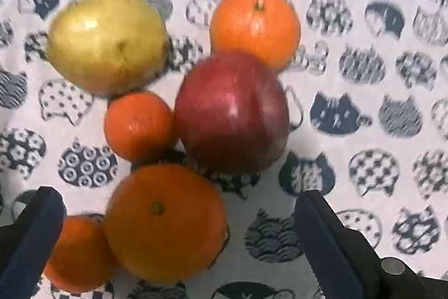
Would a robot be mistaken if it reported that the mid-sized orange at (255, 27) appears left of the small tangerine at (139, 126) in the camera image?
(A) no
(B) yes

(B)

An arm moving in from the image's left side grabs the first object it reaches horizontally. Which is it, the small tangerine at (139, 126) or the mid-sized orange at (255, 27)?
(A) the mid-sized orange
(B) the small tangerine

(B)

